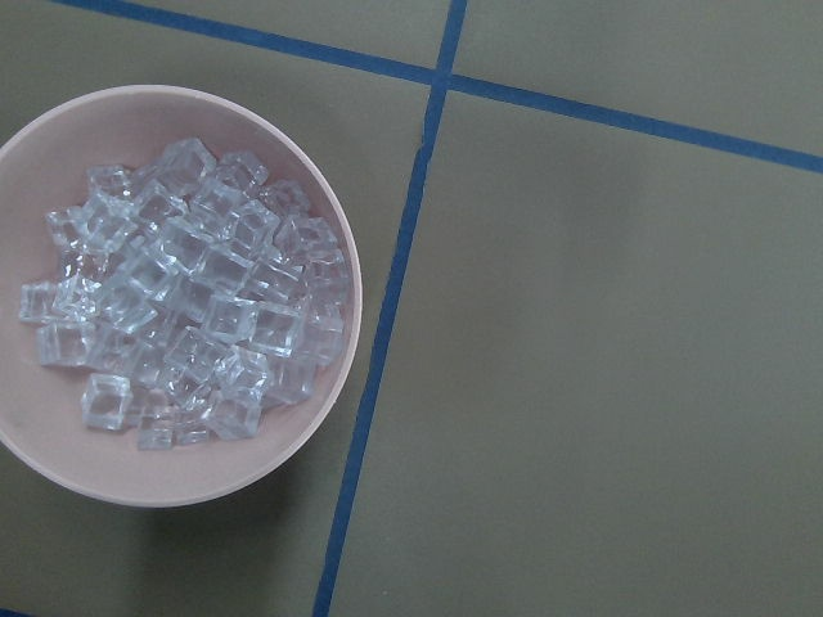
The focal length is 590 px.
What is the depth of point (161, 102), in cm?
29.2
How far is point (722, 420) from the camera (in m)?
0.382
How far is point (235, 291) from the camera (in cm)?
32.5
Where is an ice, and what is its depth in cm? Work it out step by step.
Pixel: (107, 397)
Edge pixels: (102, 428), (110, 375)
Size in the image = √((110 - 102)² + (428 - 375)²) = 54 px
Real size ≈ 3.0 cm
Depth = focal length × real size / size in the image = 590 × 3.0 / 54 = 32.8 cm
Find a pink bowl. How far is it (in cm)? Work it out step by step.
Pixel: (118, 125)
Edge pixels: (181, 88), (181, 504)
Size in the image = 504 - 88 = 416 px
Real size ≈ 19.9 cm
Depth = focal length × real size / size in the image = 590 × 19.9 / 416 = 28.2 cm
